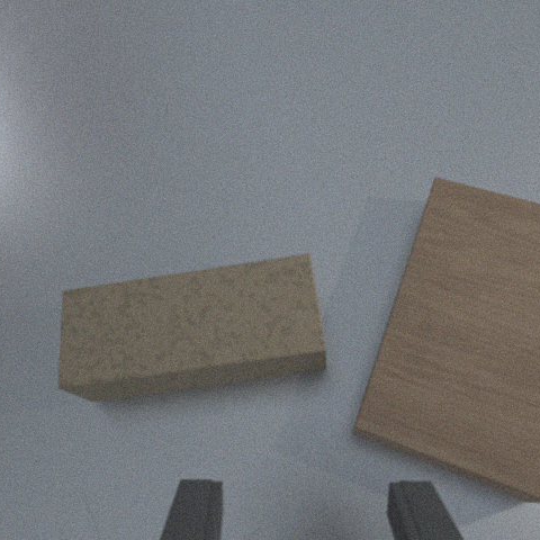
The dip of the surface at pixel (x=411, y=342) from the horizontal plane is 0°.
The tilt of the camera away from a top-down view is 24°.
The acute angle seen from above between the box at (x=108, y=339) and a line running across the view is 7°.
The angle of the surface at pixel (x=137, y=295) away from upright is 90°.
